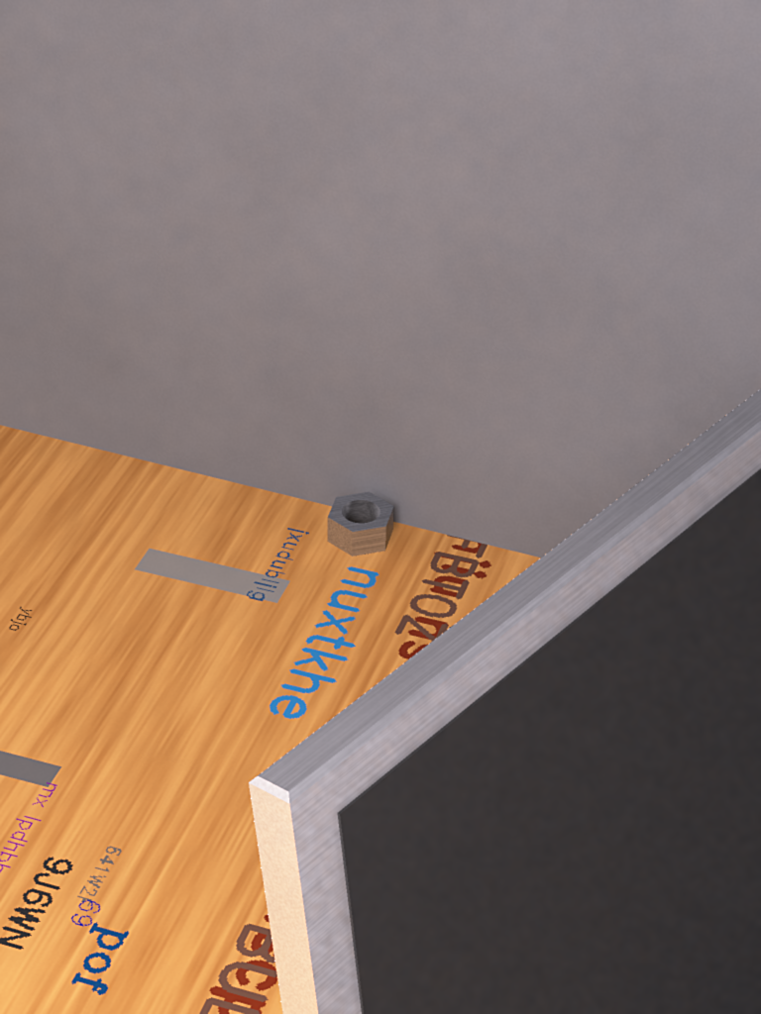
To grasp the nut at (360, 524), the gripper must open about 2.1 cm.
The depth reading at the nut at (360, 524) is 66.2 cm.
